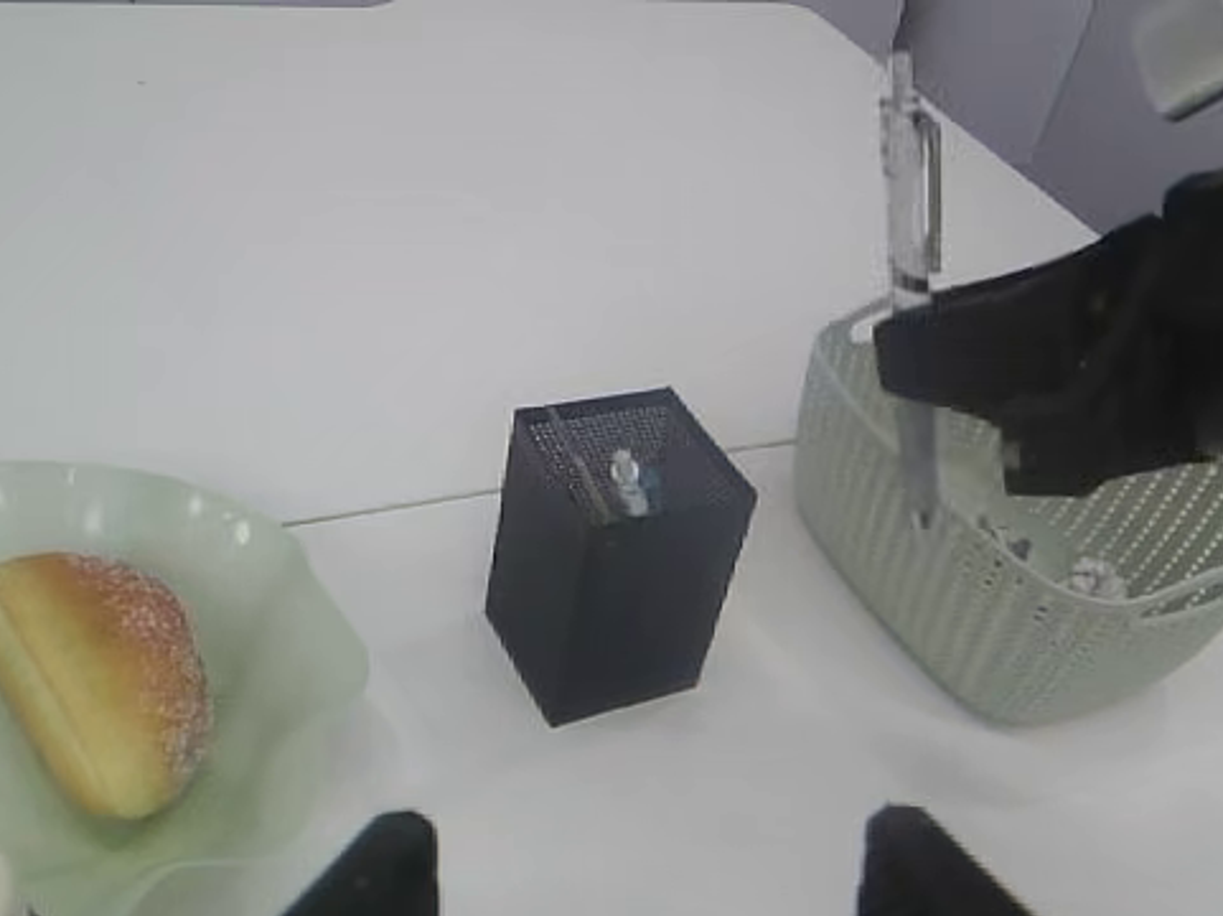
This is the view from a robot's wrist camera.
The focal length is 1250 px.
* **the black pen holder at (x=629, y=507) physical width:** 9.5 cm
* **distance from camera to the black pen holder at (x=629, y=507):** 44.3 cm
